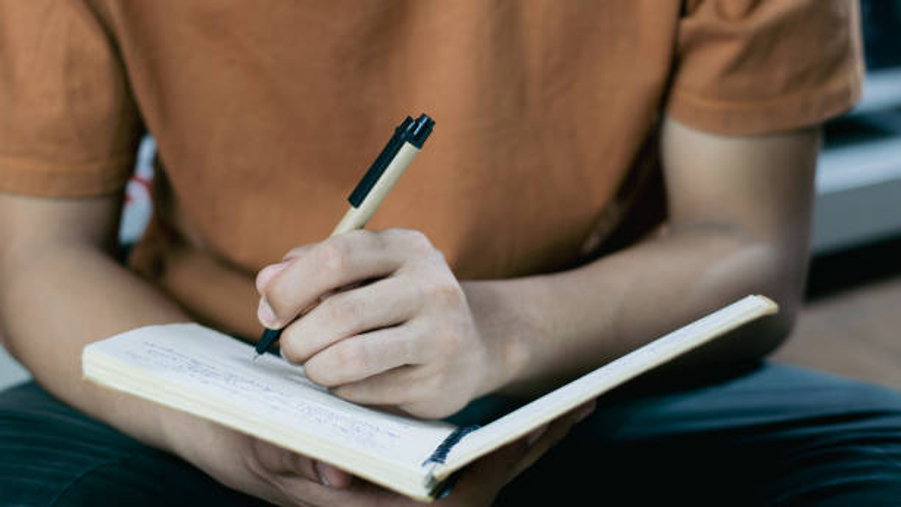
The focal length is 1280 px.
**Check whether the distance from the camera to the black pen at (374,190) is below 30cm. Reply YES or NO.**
NO

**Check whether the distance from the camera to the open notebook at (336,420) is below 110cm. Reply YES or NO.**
YES

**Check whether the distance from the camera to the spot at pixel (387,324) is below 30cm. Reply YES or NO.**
NO

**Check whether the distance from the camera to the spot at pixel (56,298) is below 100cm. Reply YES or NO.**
YES

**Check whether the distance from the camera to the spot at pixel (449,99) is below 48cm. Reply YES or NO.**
NO

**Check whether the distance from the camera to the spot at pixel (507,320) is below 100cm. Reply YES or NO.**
YES

